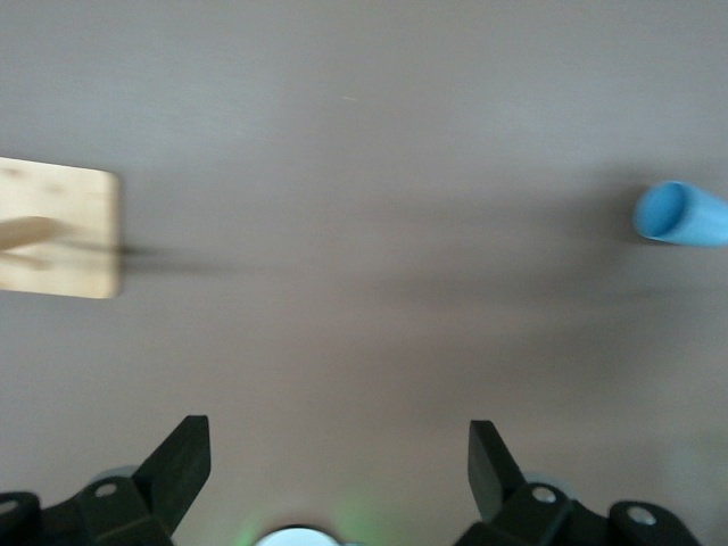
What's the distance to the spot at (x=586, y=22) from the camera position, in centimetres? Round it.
54cm.
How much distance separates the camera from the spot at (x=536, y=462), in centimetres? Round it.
70cm.
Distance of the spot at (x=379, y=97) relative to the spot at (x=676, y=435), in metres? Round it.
0.71m.
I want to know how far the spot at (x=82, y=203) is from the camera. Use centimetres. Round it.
53cm.
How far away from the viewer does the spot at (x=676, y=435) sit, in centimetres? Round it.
72cm.
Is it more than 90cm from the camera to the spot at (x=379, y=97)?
No.
